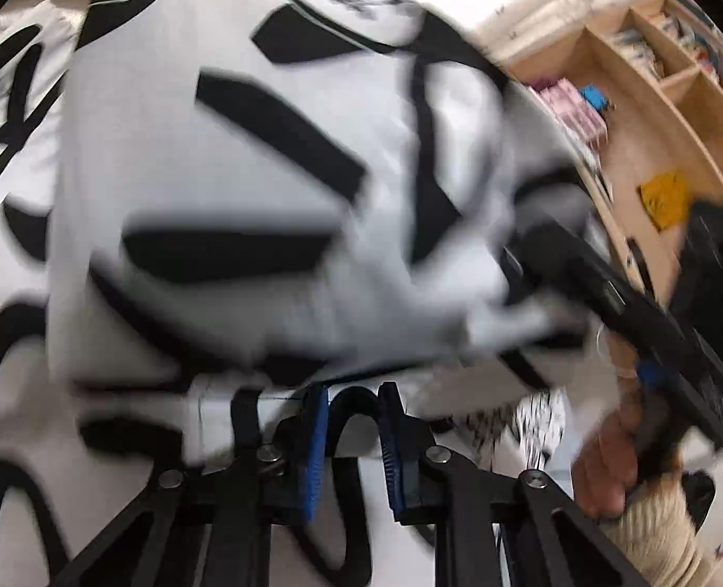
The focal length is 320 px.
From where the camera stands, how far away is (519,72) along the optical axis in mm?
925

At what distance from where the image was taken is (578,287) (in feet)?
0.22

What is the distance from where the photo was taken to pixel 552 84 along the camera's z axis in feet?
2.92

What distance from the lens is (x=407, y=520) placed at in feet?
0.22

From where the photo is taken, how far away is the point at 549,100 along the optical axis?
888 millimetres

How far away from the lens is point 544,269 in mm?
72

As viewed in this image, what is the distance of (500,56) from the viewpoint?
927mm

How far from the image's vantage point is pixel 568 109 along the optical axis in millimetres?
842
